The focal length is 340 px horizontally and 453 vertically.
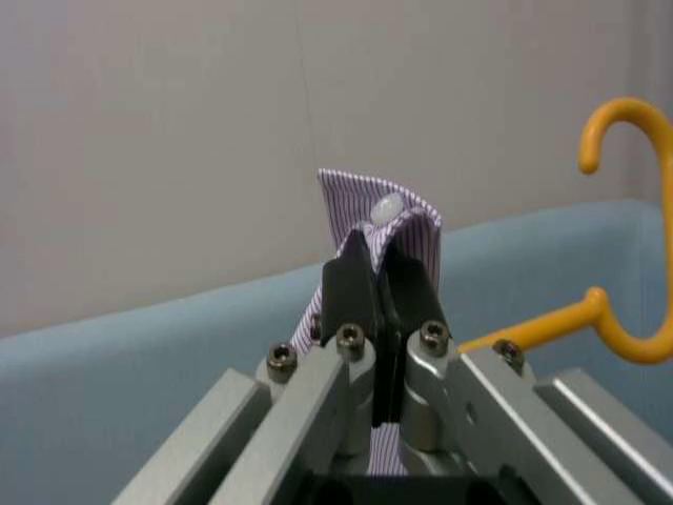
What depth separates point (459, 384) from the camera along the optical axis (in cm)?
8.3

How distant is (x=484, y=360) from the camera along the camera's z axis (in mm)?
80

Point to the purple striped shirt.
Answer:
[363,201]

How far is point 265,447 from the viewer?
6.3cm

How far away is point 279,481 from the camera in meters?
0.057

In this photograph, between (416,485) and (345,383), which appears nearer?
(416,485)

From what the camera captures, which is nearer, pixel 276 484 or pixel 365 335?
pixel 276 484

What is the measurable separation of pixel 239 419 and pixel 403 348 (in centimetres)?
5.2

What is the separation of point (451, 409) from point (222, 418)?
0.056 meters

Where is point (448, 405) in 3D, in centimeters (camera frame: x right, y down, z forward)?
(3.0, 3.0, 8.9)

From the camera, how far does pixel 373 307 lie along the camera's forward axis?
4.43 inches

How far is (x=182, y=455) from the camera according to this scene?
0.063 metres

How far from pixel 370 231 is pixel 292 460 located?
0.094m

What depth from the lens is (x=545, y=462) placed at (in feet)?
0.194

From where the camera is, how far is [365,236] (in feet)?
0.484

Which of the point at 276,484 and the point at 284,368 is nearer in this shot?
the point at 276,484

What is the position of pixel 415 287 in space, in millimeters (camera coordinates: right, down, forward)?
(29, 9, 121)
